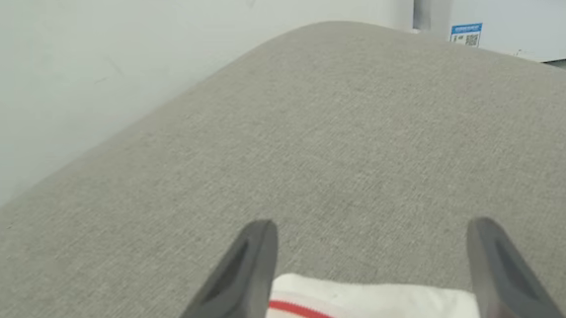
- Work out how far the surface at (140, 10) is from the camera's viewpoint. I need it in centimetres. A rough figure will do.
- 53 cm
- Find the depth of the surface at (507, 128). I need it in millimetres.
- 337 mm
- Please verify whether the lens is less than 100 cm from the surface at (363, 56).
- yes
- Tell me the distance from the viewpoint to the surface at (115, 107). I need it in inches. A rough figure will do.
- 21 in
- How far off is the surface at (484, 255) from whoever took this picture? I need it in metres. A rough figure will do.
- 0.09 m
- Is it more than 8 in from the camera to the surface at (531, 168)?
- yes
